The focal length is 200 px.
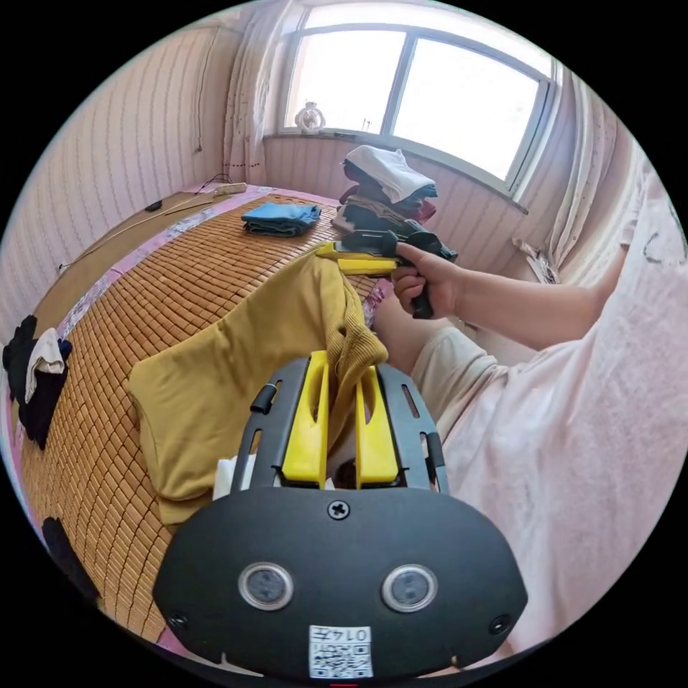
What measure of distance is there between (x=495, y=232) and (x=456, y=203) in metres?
0.36

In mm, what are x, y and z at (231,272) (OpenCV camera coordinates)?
(-330, -210, 522)

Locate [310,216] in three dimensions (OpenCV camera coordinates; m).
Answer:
(-0.135, -0.502, 0.706)

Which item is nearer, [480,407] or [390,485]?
[390,485]

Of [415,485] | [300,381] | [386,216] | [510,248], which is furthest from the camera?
[510,248]

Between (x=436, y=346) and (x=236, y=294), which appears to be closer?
(x=436, y=346)

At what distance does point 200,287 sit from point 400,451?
24.49 inches

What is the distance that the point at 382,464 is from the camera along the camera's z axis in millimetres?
61

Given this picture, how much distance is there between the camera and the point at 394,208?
0.58 metres

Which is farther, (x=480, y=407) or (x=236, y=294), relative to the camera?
(x=236, y=294)

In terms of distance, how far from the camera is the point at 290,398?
0.278 ft

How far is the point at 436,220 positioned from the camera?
1.28m

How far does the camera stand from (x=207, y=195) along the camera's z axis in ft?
3.18

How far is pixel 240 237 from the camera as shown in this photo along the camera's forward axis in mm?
650

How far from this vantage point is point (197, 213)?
800 millimetres

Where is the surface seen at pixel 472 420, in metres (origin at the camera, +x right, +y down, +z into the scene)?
(0.156, 0.091, 0.204)

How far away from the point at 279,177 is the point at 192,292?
1762 millimetres

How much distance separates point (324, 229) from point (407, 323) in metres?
0.58

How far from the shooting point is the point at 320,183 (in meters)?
1.42

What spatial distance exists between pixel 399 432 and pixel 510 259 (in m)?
1.84

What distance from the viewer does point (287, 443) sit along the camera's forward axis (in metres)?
0.07

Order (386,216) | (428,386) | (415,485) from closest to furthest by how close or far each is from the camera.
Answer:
(415,485)
(428,386)
(386,216)

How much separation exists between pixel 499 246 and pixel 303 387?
1.79m
